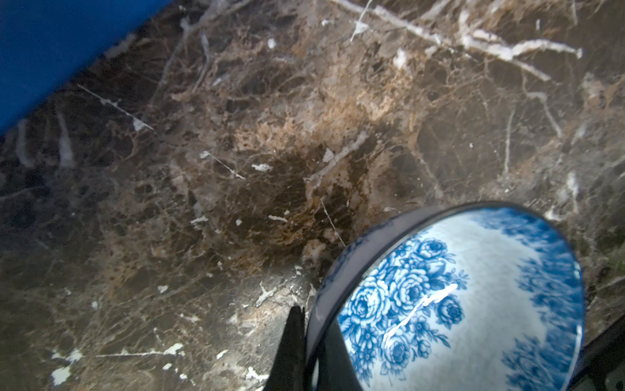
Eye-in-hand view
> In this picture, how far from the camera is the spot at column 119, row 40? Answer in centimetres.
9.8 centimetres.
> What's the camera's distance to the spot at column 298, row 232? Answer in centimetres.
12.3 centimetres.
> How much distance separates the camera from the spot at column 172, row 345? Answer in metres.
0.121 metres.
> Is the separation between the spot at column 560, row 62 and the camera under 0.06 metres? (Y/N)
N.
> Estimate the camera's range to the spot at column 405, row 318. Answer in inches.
5.0 inches.
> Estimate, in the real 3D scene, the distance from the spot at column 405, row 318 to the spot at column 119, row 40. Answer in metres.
0.195 metres.
